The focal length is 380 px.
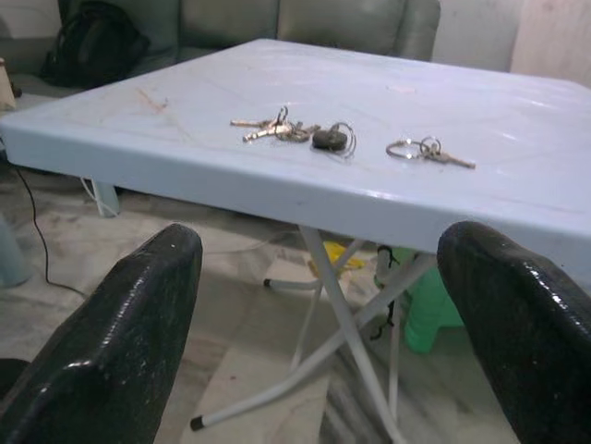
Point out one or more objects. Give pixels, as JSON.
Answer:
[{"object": "small ring", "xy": [426, 151]}]

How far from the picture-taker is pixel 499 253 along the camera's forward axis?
0.256 feet

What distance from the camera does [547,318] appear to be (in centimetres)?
6.3

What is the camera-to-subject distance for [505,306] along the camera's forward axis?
0.073 metres

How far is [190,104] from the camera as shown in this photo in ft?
1.411

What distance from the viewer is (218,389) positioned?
35.54 inches

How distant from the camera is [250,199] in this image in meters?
0.309

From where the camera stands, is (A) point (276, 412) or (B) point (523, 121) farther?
(A) point (276, 412)

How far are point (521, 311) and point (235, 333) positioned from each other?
1.043m

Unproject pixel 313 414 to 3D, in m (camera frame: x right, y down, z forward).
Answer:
(0.042, 0.454, 0.865)

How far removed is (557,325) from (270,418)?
35.89 inches

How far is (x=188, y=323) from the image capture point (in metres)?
0.090

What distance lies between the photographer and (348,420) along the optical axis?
0.859 metres

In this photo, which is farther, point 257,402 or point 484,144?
point 257,402

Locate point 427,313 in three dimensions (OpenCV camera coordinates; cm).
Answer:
(34.0, 24.4, 96.7)

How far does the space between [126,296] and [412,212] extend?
0.793 ft

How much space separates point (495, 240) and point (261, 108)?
0.385 metres
